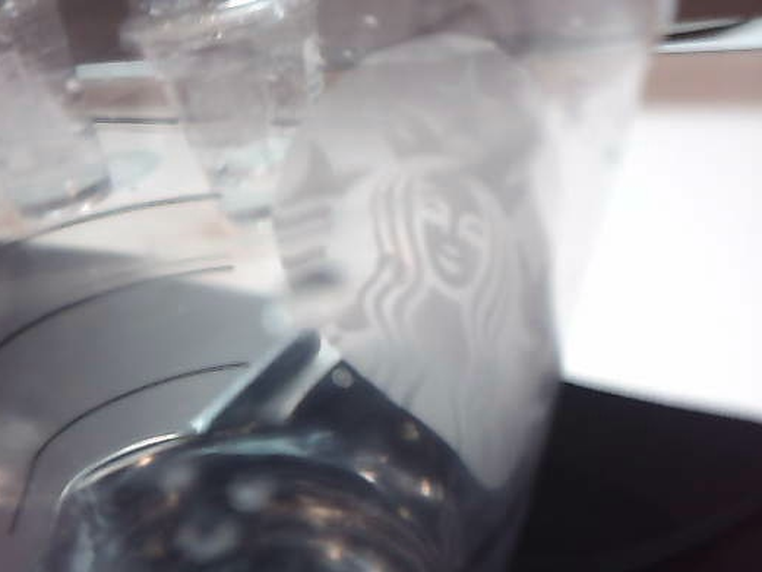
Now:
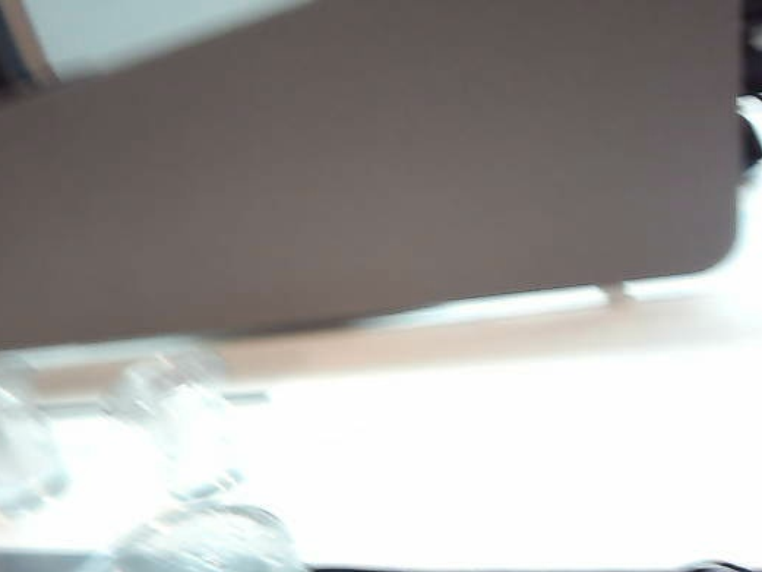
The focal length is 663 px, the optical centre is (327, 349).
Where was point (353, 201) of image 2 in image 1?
out of view
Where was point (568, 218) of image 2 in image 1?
out of view
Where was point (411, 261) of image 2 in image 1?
out of view
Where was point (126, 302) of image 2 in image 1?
out of view
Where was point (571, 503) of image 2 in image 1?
out of view
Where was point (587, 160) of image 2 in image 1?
out of view
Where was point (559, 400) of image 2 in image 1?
out of view
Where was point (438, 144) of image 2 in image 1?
out of view
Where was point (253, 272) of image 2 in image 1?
out of view
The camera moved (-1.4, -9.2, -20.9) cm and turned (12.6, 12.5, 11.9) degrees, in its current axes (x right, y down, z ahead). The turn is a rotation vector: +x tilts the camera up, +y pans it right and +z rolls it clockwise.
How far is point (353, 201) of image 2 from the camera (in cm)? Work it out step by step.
Match in image 1: out of view, so can't triangulate
Estimated depth ≈ 66.5 cm
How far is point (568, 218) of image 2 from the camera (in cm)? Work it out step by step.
Match in image 1: out of view, so can't triangulate
Estimated depth ≈ 61.1 cm
